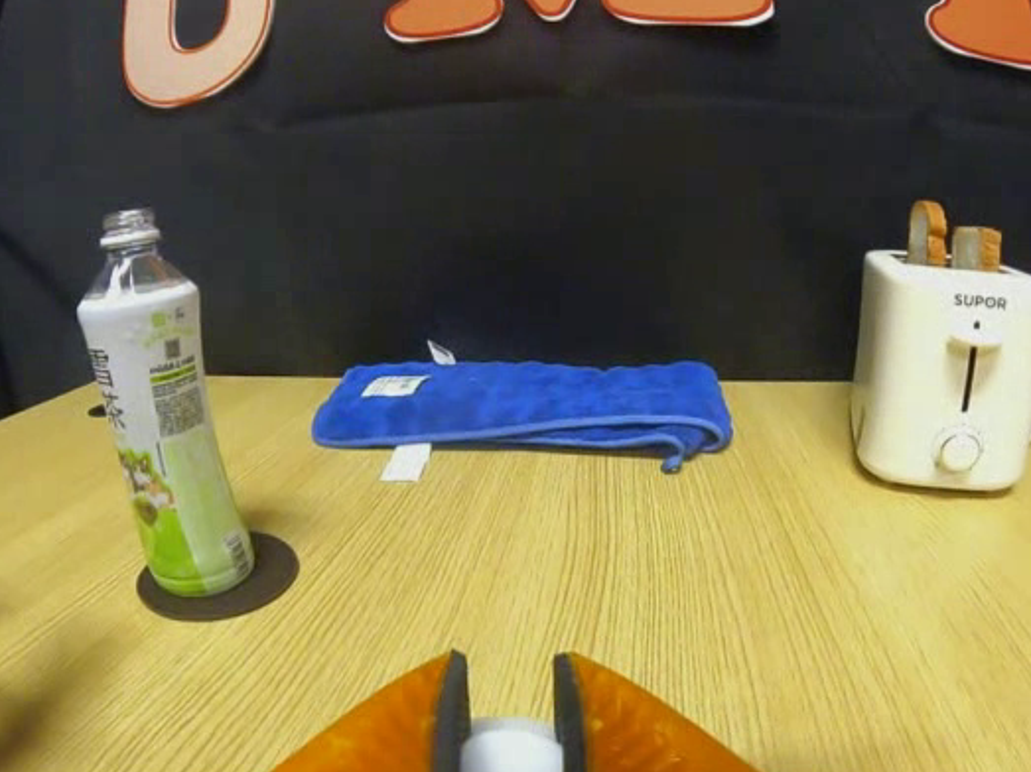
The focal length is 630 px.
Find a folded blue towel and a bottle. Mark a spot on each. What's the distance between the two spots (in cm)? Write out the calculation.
Folded blue towel: at (527, 406), depth ~ 50.5 cm
Bottle: at (162, 420), depth ~ 24.8 cm
Difference in the image plane ~ 17.0 cm
Depth difference = 50.5 - 24.8 = 25.7 cm
Distance = sqrt(difference in the image plane**2 + depth difference**2) = sqrt(17.0**2 + 25.7**2) = 30.8 cm
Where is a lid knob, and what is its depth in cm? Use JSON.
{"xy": [511, 765], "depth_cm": 10.1}
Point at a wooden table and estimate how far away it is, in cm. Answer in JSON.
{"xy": [813, 646], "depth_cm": 23.7}
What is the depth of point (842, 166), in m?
0.495
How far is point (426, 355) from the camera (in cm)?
67.3
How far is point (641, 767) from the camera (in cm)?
9.2
